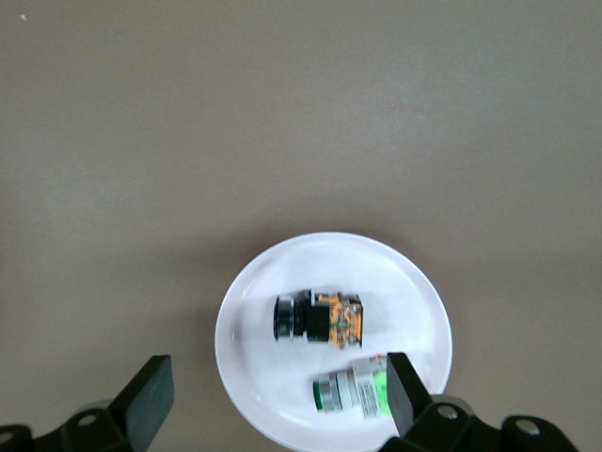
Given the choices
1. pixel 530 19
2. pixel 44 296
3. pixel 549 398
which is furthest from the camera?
pixel 44 296

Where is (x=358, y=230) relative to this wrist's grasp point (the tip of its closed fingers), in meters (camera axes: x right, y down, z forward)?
(0.055, -0.058, 0.125)

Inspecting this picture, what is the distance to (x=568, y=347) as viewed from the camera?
28.8 cm

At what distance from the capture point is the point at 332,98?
0.908 feet

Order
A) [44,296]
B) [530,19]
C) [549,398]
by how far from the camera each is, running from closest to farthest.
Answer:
[530,19]
[549,398]
[44,296]

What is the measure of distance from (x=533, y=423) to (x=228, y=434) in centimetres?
29.2

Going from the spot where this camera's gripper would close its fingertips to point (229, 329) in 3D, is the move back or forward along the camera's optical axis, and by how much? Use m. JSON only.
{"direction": "forward", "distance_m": 0.133}

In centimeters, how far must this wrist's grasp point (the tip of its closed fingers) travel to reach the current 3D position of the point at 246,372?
15.5

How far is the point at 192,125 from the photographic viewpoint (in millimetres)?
288

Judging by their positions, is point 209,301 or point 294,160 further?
point 209,301

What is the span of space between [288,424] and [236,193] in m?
0.20

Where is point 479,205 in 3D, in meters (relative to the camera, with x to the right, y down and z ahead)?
(0.136, -0.017, 0.279)

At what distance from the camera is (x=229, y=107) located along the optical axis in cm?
28.4

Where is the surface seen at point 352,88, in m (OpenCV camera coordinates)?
(0.037, -0.105, 0.275)

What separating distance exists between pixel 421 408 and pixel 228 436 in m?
0.27

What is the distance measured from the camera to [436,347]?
285 mm

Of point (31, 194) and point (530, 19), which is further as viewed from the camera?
point (31, 194)

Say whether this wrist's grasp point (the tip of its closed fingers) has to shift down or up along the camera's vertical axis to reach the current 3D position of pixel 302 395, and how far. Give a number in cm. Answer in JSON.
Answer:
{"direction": "down", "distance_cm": 8.0}

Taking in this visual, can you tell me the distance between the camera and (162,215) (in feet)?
0.98

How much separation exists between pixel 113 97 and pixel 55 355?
0.23 metres

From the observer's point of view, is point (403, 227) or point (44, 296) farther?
point (44, 296)

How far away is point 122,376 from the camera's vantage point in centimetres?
32.2

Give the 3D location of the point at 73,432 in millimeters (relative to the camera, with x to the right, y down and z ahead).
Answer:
(-62, 56, 98)

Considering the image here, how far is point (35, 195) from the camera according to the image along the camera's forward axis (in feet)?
1.00

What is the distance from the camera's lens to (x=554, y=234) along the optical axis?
0.28m

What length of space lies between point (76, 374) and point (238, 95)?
28.4 centimetres

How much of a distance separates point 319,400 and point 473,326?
5.40 inches
